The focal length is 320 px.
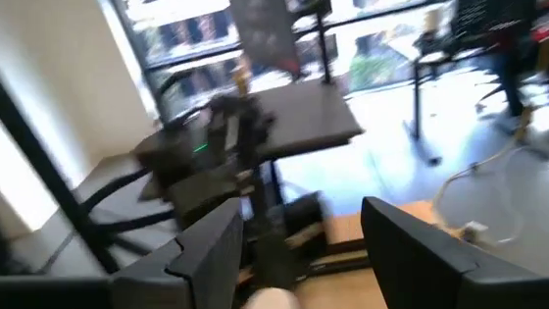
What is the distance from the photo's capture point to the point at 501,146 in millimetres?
2362

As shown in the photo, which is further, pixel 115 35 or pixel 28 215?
pixel 115 35

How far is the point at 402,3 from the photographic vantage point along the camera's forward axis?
130.42 inches

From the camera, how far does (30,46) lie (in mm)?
3107

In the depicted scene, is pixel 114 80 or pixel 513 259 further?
pixel 114 80

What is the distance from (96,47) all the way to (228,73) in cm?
136.0

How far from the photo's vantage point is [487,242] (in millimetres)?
1691

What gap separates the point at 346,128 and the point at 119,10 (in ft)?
10.68

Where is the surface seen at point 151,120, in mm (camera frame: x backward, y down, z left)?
(-3635, -391, 1404)

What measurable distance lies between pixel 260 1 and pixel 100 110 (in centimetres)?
316.8

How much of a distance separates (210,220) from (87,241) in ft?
2.31

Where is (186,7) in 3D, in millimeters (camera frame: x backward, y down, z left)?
(-3309, -1531, 915)

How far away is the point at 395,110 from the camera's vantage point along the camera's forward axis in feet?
10.78

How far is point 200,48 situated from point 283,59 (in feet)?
9.32

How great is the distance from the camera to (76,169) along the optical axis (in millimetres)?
3460

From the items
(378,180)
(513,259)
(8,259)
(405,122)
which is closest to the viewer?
(8,259)

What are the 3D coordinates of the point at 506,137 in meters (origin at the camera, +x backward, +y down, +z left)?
(-2.440, -0.129, -1.802)

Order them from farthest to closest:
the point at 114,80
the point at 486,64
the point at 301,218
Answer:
1. the point at 114,80
2. the point at 486,64
3. the point at 301,218

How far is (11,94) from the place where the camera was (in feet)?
1.70

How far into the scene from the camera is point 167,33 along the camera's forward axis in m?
3.45

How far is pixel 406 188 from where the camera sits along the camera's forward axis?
221.4 cm

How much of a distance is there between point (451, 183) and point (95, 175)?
3497 millimetres

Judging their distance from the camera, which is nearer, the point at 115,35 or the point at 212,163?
the point at 212,163
